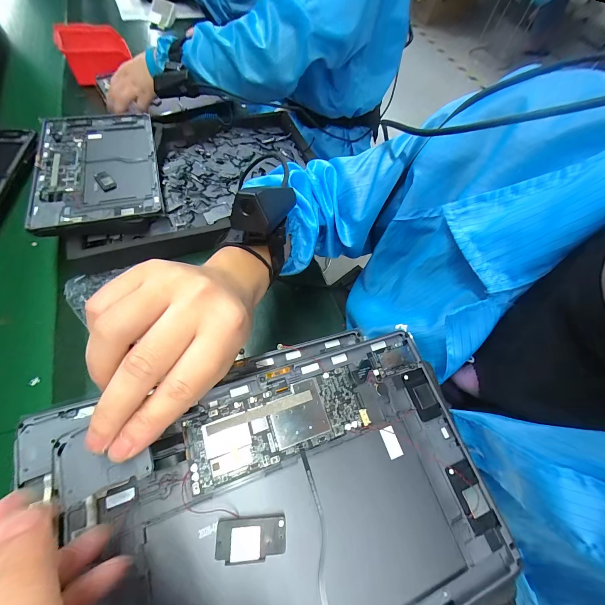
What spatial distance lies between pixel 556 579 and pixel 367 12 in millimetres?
761

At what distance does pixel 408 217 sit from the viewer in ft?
0.84

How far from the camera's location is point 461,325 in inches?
7.74

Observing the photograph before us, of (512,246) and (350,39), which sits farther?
(350,39)

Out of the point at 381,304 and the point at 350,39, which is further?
the point at 350,39

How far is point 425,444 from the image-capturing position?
20.0cm

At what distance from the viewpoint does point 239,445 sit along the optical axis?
179 millimetres

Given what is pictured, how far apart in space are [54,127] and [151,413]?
58.1 centimetres

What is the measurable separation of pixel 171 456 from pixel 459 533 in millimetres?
194

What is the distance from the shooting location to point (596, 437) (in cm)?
13.1

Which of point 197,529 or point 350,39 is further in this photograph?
point 350,39

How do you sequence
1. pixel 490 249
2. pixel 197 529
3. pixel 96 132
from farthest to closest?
pixel 96 132 → pixel 490 249 → pixel 197 529

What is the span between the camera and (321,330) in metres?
0.41

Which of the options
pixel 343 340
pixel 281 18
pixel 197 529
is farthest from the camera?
pixel 281 18

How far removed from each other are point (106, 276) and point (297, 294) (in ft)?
0.94

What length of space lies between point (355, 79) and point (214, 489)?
0.73m

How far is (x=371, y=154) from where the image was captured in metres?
0.29

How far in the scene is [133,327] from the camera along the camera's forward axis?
0.12 metres

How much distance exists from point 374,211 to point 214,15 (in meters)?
0.96

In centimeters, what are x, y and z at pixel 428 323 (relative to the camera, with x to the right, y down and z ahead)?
(10.8, 1.8, 23.1)

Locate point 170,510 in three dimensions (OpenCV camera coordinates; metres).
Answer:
(-0.078, 0.123, 0.160)

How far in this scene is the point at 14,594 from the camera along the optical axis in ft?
0.28

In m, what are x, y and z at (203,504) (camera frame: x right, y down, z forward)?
(-0.060, 0.122, 0.164)
